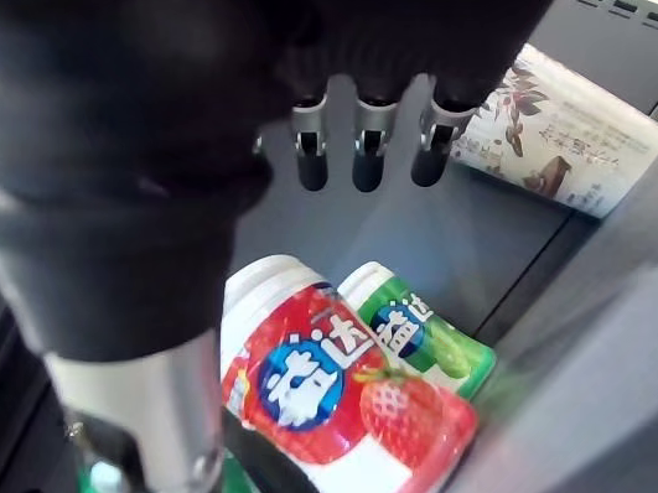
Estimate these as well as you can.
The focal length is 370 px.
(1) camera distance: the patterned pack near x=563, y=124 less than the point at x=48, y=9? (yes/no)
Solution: No
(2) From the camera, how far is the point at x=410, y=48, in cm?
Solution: 6.8cm
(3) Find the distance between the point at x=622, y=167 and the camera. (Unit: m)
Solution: 0.238m
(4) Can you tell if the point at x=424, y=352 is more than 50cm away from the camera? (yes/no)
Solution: No
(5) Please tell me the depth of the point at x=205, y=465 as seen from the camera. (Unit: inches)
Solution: 3.1in
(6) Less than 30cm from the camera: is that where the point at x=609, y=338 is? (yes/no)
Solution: Yes
